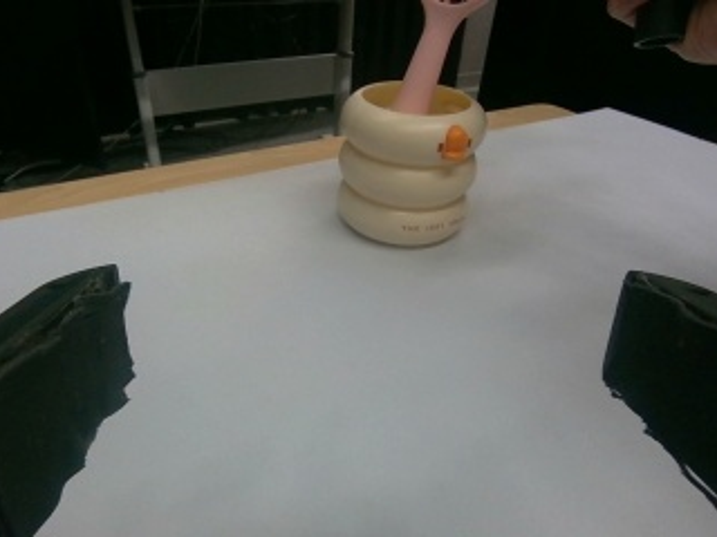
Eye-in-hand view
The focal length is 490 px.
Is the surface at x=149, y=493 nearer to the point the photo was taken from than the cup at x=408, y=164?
Yes
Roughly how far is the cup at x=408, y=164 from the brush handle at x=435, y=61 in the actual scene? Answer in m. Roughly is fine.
0.08 metres
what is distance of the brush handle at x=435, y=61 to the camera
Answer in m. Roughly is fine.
0.34 metres
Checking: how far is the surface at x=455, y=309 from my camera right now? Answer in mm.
317 millimetres
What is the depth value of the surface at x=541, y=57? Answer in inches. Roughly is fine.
46 inches
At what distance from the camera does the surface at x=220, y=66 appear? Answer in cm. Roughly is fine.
165 centimetres
